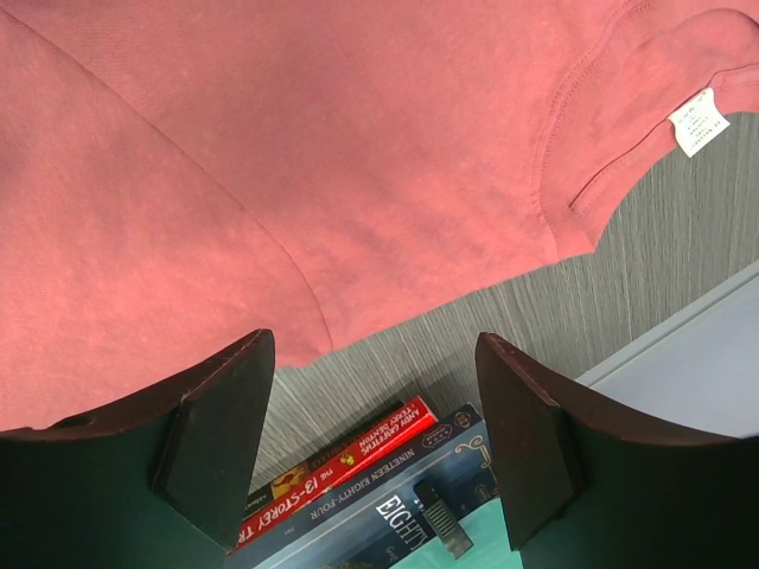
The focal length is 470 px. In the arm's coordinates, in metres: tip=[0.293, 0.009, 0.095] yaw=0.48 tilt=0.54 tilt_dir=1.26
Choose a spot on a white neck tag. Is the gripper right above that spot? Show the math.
White neck tag: pixel (697, 122)
Going straight down, the gripper lands at: (308, 246)
Gap right in the image: about 0.218 m
Gap up in the image: about 0.044 m
Image right, in the arm's axes = (cos(yaw), sin(yaw)) = (cos(0.48), sin(0.48)) = (0.887, 0.462)
Image up, in the arm's axes = (-sin(yaw), cos(yaw)) = (-0.462, 0.887)
Move = gap right * image right + gap up * image up = 0.218 * (0.887, 0.462) + 0.044 * (-0.462, 0.887) = (0.173, 0.140) m
New position = tip + move = (0.293, 0.009) + (0.173, 0.140) = (0.466, 0.149) m
Distance to move = sqrt(0.173^2 + 0.140^2) = 0.223 m
Lined up (within 0.02 m)? 0.223 >= 0.02, so no
